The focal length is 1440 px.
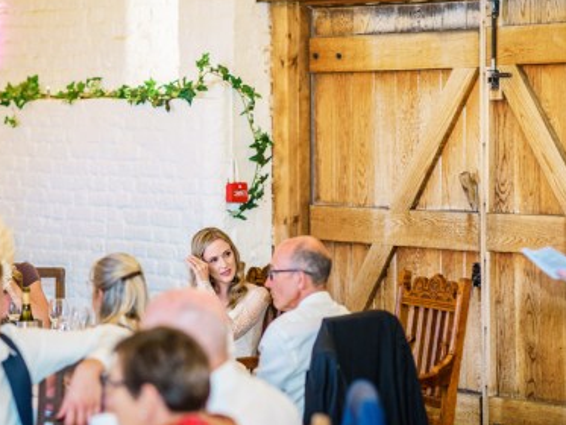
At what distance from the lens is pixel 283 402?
138 inches

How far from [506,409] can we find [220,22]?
2.34 meters

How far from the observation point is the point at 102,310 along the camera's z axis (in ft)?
15.5

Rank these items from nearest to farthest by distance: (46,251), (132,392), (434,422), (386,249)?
(132,392)
(434,422)
(386,249)
(46,251)

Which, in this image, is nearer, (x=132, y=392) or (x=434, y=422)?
(x=132, y=392)

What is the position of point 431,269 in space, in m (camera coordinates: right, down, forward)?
(0.69, 0.26, 6.70)

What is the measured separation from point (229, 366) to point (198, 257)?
2.80 m

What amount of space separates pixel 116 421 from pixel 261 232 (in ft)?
12.6

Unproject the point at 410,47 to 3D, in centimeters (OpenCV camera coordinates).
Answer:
(59, -76, 667)

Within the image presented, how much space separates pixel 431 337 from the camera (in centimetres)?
595

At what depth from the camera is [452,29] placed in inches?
258

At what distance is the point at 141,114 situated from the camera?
754 centimetres

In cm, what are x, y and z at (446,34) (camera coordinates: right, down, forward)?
(74, -81, 656)

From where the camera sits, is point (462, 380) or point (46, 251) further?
point (46, 251)

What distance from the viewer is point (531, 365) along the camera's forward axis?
6411 mm

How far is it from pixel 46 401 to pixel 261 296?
86.7 inches

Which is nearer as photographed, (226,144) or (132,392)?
(132,392)

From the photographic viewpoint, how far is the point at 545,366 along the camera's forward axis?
6.37m

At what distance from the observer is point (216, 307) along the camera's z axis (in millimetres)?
3731

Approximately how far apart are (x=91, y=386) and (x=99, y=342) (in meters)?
0.34

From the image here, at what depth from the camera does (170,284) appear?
24.5 ft

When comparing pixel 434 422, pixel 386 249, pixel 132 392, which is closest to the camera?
pixel 132 392

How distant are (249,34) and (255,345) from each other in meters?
1.53
